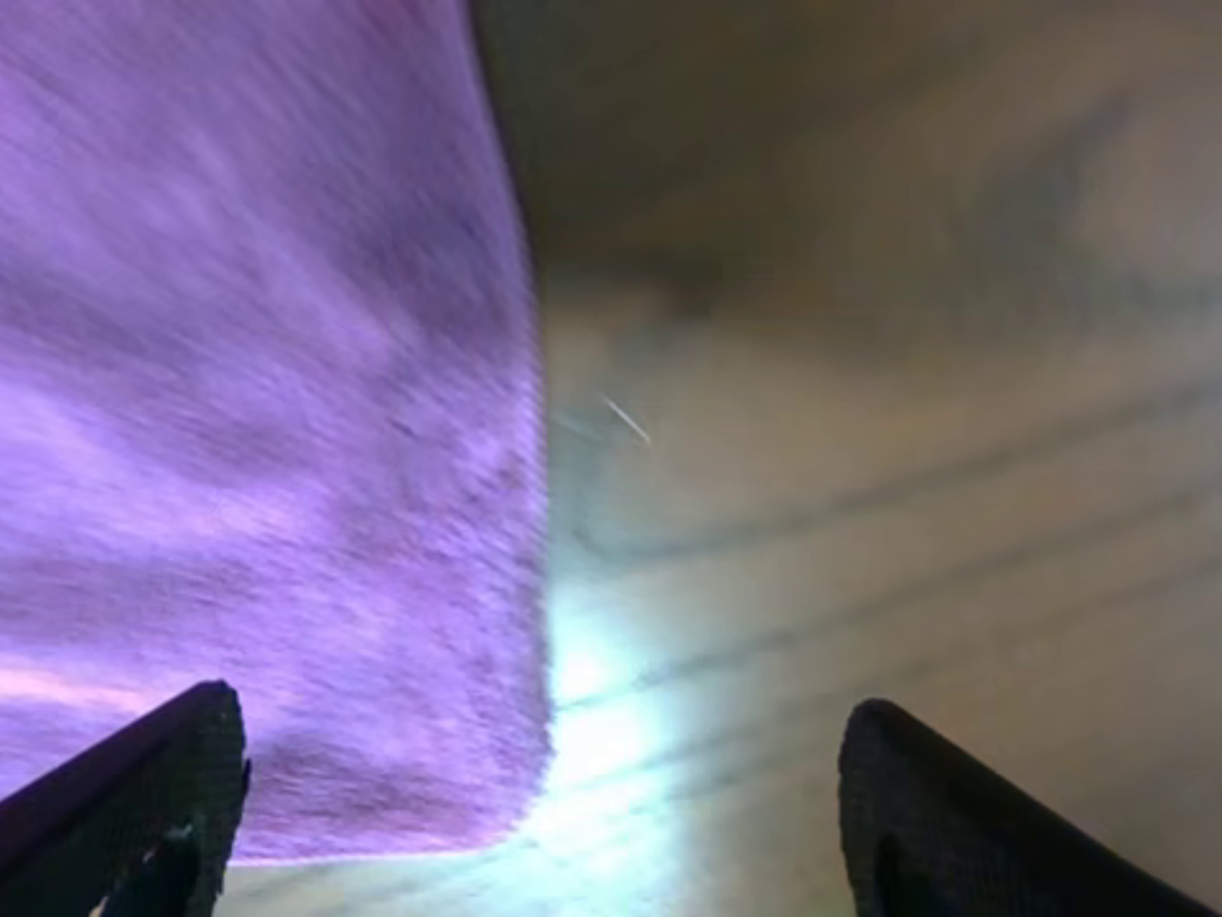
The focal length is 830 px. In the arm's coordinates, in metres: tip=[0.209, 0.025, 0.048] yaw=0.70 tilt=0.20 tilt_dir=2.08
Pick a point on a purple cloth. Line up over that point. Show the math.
Purple cloth: pixel (136, 467)
Going straight down, the gripper lands at: (527, 565)
Error right in the image: about -0.071 m
Error up in the image: about 0.019 m
Image right, in the arm's axes = (cos(yaw), sin(yaw)) = (cos(0.70), sin(0.70)) = (0.765, 0.644)
Image up, in the arm's axes = (-sin(yaw), cos(yaw)) = (-0.644, 0.765)
Move = error right * image right + error up * image up = -0.071 * (0.765, 0.644) + 0.019 * (-0.644, 0.765) = (-0.067, -0.031) m
Target = tip + move = (0.209, 0.025) + (-0.067, -0.031) = (0.142, -0.006) m
Length of the move = sqrt((-0.067)^2 + (-0.031)^2) = 0.074 m
Already lined up (within 0.02 m)? 0.074 >= 0.02, so no
